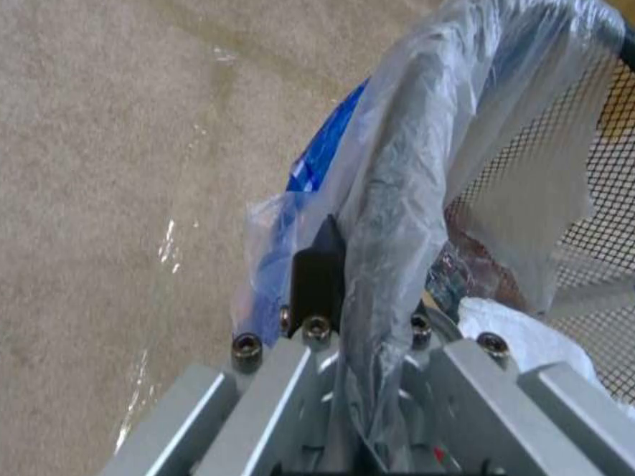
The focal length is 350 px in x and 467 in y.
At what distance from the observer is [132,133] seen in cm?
53.0

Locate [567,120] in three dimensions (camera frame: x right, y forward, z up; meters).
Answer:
(0.119, 0.169, 0.042)

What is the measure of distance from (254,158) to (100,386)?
1.109ft

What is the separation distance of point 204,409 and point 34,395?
17.77 inches

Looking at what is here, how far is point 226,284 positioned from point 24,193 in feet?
0.90

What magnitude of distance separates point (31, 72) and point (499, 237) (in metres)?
0.62

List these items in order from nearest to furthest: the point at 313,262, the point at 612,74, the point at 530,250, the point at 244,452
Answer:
the point at 244,452 → the point at 313,262 → the point at 612,74 → the point at 530,250

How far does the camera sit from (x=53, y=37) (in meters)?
0.52

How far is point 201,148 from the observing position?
0.57 meters

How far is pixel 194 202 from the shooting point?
0.53m

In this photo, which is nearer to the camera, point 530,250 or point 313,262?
point 313,262

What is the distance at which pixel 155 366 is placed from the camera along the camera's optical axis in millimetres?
446

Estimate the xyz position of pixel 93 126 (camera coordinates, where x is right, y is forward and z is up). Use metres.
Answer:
(-0.329, 0.510, 0.123)

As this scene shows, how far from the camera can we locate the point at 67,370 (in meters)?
0.41

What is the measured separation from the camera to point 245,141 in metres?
0.61

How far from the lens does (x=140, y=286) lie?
468 mm

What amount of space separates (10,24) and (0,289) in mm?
304

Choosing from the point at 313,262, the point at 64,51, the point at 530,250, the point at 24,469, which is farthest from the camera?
the point at 64,51

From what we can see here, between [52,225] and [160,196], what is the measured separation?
0.14 m

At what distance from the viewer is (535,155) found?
0.614 ft

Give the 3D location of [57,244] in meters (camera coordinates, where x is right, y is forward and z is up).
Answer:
(-0.336, 0.446, -0.006)

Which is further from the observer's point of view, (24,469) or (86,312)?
(86,312)
